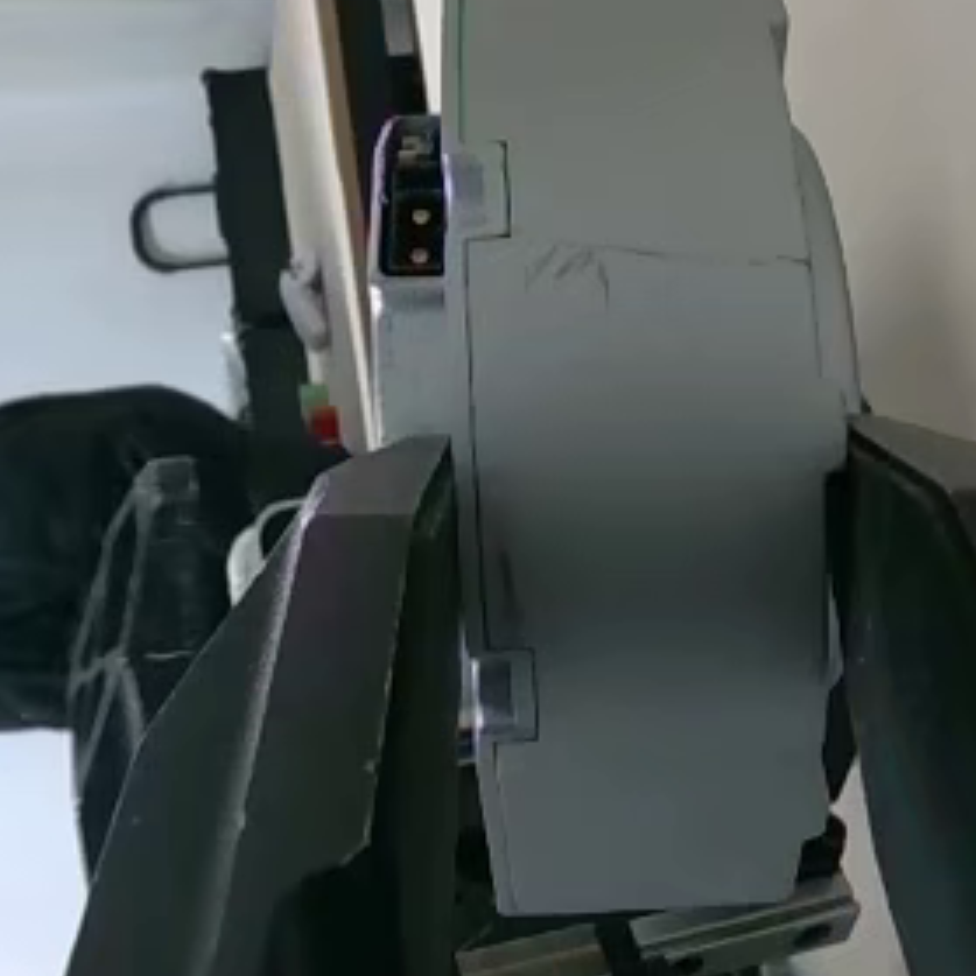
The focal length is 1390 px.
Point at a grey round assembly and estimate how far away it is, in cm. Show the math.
Location: (631, 414)
Opposite edges: (374, 438), (853, 412)
Size in pixels = sqrt((853 - 374)^2 + (438 - 412)^2) = 480 px
Actual size: about 3.3 cm
Distance = focal length * actual size / size in pixels = 1390 * 3.3 / 480 = 9.6 cm
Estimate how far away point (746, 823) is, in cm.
10.3
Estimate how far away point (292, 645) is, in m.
0.070
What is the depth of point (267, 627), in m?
0.072
